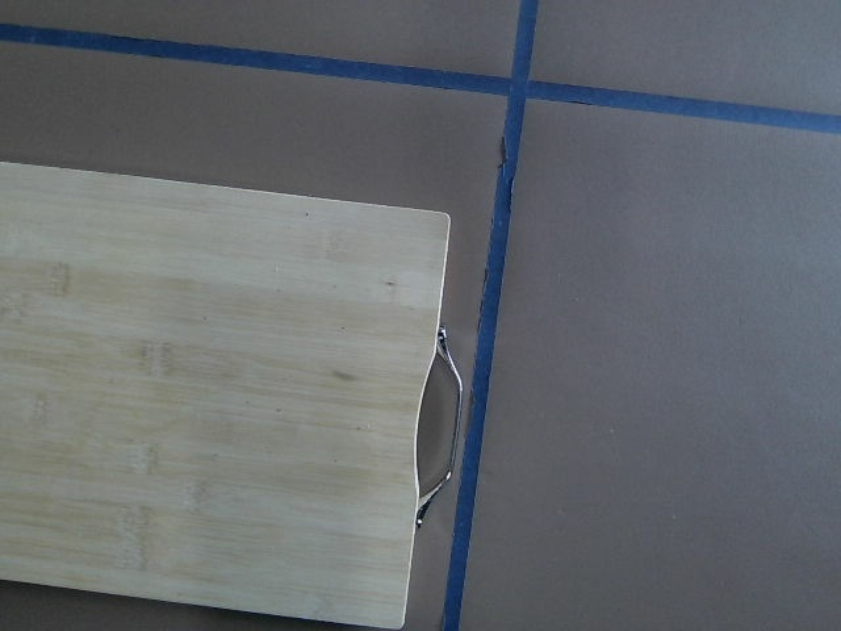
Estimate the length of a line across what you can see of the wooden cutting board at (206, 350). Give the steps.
True size ≈ 24.4 cm
Edge pixels: (178, 601), (225, 188)
Apparent size = √((225 - 178)² + (601 - 188)²) = 416 px
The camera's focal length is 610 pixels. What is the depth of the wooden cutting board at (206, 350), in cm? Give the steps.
Distance = focal length × true size / apparent size = 610 × 24.4 / 416 = 35.8 cm
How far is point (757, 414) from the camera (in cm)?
35.9
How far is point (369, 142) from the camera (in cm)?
35.9
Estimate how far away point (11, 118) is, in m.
0.361
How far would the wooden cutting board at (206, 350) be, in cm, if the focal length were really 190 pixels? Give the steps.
Distance = focal length × true size / apparent size = 190 × 24.4 / 416 = 11.1 cm
